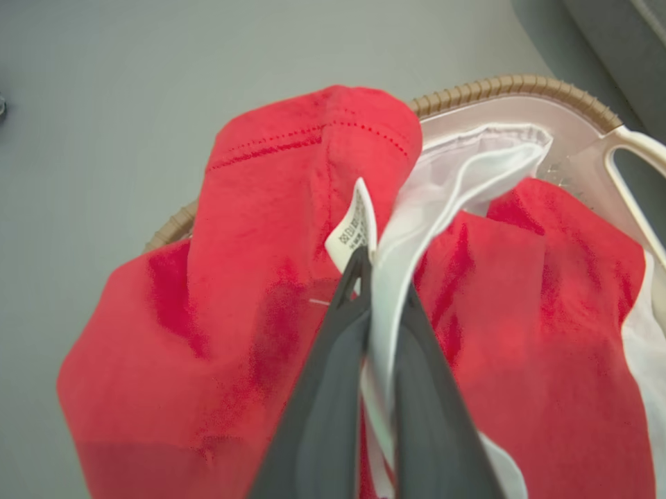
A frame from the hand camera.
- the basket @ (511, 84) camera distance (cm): 18.2
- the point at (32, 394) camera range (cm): 30.8
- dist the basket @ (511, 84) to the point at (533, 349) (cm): 14.9
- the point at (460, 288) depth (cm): 16.6
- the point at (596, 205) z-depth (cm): 20.7
